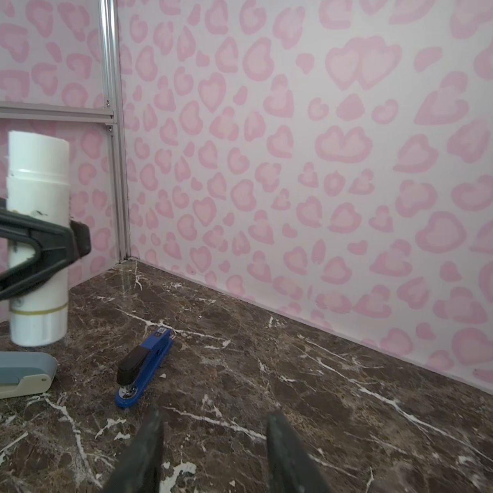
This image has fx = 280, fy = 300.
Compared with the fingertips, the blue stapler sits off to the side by 0.109 metres to the left.
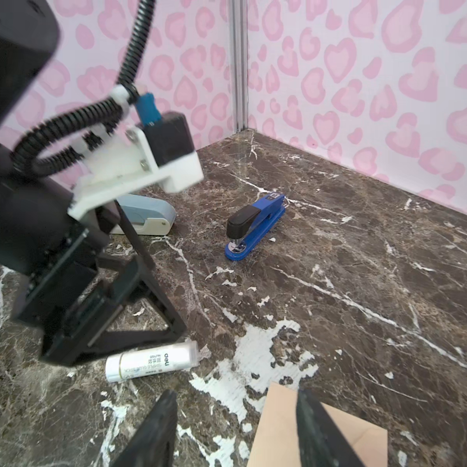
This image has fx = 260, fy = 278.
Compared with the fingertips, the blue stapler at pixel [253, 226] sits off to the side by 0.035 metres to the right.
